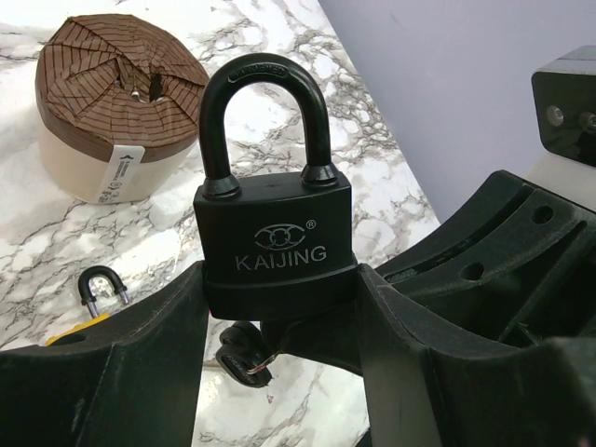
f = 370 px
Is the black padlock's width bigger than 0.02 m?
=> Yes.
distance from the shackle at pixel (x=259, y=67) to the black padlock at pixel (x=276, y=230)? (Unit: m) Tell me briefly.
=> Approximately 0.049 m.
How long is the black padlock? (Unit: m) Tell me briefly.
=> around 0.087 m
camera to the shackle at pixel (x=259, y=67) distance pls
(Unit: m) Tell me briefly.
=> 0.104 m.
